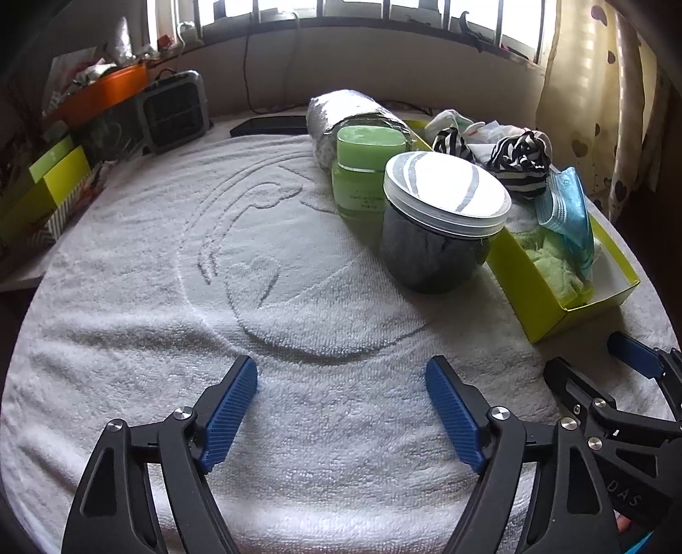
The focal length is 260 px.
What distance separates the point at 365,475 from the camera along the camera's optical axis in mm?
89

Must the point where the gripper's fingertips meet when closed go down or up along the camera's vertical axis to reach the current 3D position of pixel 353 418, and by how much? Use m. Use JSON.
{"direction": "down", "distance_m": 0.021}

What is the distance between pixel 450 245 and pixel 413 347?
0.053 metres

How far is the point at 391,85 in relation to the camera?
0.446 meters

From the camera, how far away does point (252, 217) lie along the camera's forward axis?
19.2cm

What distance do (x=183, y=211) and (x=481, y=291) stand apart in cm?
25.0

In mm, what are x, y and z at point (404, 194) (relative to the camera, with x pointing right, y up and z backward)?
(29, 43, -110)

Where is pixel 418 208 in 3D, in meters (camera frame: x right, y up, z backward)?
(0.034, 0.035, -0.107)

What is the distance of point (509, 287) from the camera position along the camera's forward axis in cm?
14.0

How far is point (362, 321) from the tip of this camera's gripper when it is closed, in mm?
23

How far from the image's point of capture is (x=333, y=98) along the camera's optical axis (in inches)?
8.76

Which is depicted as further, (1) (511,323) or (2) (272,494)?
(1) (511,323)

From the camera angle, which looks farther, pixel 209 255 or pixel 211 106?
pixel 211 106

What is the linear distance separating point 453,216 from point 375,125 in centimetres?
12.7

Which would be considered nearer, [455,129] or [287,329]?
[287,329]

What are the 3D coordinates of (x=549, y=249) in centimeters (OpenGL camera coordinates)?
(13.4, 2.6, -12.7)

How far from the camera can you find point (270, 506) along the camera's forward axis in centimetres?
7.8

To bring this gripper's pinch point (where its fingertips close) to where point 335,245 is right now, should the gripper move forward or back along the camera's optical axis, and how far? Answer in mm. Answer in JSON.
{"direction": "forward", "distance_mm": 41}

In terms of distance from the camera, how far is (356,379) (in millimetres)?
116

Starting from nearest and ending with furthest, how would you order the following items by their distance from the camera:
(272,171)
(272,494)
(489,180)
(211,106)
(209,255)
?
(272,494), (489,180), (209,255), (272,171), (211,106)

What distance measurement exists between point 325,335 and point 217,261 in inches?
3.64

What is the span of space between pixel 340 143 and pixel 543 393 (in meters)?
0.193

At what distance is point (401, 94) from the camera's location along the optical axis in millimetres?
459

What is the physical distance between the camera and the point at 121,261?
0.548ft

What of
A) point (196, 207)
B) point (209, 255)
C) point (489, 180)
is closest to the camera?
point (489, 180)

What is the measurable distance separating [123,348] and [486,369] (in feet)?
0.691

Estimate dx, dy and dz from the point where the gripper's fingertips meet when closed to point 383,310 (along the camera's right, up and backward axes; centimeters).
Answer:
(2.4, 2.3, -0.9)
